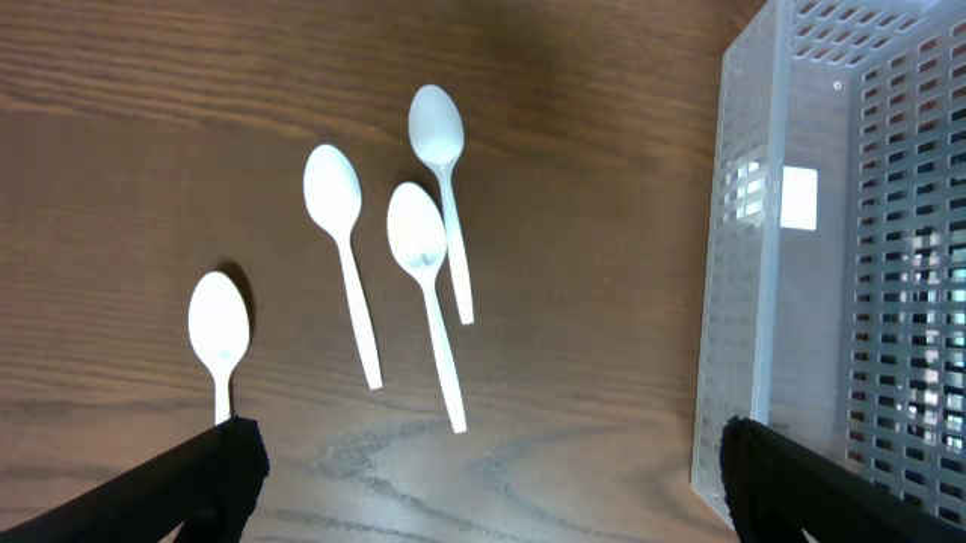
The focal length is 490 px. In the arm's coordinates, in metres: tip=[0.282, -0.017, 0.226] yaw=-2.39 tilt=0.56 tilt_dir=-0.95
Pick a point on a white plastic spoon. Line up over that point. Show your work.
White plastic spoon: pixel (216, 308)
Going straight down, the gripper lands at: (456, 358)
Offset right in the image ≈ -0.159 m
Offset up in the image ≈ 0.032 m
Image right, in the arm's axes = (cos(yaw), sin(yaw)) = (cos(-2.39), sin(-2.39)) = (-0.731, -0.683)
Image up, in the arm's axes = (-sin(yaw), cos(yaw)) = (0.683, -0.731)
Move = offset right · image right + offset up · image up = -0.159 · (-0.731, -0.683) + 0.032 · (0.683, -0.731) = (0.138, 0.085) m
Target = tip + move = (0.282, -0.017) + (0.138, 0.085) = (0.420, 0.068) m
Distance to move = √(0.138² + 0.085²) = 0.162 m
Lined up before the move (within 0.02 m)? 0.162 ≥ 0.02, so no
